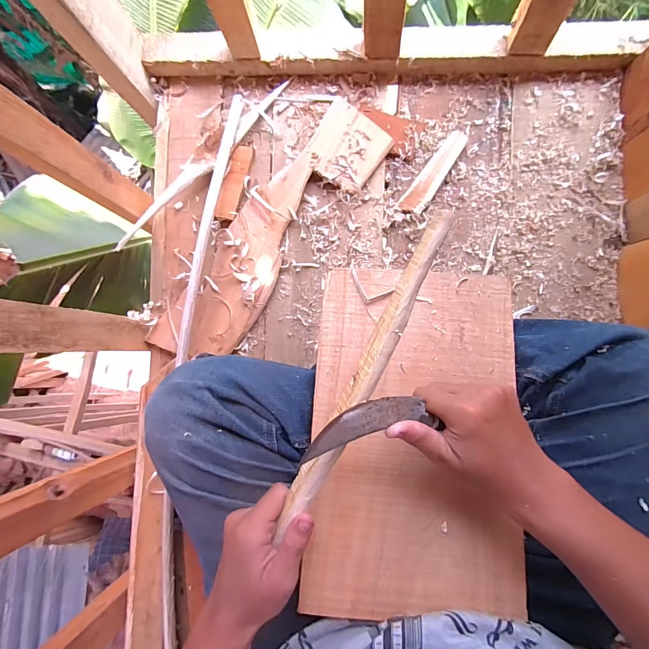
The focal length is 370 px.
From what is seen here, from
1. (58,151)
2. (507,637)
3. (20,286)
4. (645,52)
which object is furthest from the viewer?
(20,286)

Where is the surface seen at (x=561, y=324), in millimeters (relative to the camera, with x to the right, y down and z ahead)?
(262, 0, 408)

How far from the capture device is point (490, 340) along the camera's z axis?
37.8 centimetres

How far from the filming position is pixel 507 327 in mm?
381

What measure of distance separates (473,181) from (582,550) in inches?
18.93

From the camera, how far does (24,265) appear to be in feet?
2.004

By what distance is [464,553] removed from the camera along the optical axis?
337 mm

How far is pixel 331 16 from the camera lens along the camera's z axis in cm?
113.9

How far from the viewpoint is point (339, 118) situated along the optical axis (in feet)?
1.808

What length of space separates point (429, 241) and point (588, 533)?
22.9 centimetres

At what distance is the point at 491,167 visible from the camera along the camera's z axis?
0.553 metres

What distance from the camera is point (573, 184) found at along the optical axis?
0.534 meters

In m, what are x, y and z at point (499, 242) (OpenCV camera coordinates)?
(0.259, -0.120, 0.544)

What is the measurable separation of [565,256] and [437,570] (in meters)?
0.450

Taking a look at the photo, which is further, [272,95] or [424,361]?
[272,95]

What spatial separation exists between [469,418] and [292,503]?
15.7 centimetres

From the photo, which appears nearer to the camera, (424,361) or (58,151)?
(424,361)

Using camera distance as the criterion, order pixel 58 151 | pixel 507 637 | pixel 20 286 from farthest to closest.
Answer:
pixel 20 286
pixel 58 151
pixel 507 637

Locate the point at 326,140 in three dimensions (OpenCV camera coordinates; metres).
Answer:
(0.003, -0.275, 0.553)

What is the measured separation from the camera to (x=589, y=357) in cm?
34.7

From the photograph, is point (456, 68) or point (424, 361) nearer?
point (424, 361)

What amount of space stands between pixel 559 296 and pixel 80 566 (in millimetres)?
1781

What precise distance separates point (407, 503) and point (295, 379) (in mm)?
160
